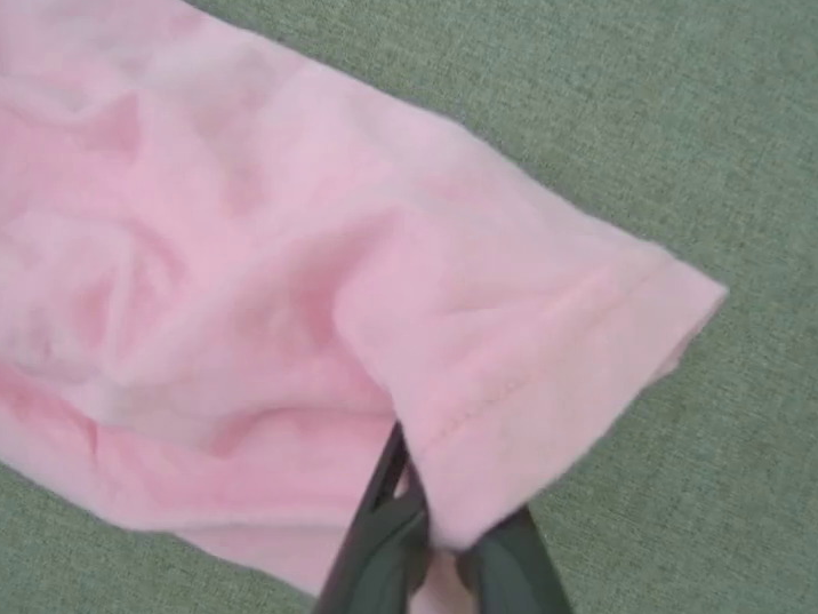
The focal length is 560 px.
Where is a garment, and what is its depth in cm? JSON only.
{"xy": [169, 255], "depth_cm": 14.4}
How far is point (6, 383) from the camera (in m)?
0.160
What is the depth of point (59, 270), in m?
0.145
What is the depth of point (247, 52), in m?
0.160
